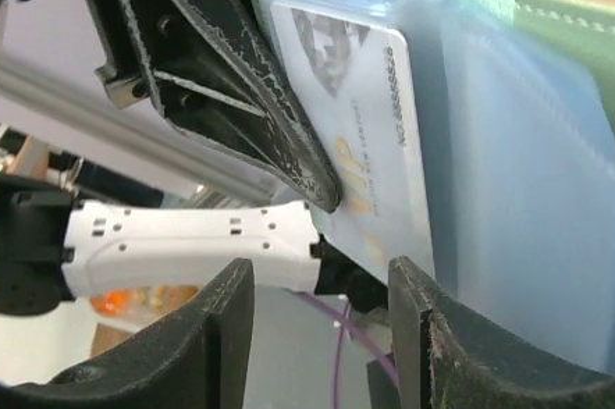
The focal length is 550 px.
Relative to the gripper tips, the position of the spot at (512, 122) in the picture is higher.
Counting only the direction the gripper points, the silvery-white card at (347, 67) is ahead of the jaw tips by 1.1 inches.
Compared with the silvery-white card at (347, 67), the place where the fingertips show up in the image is lower.
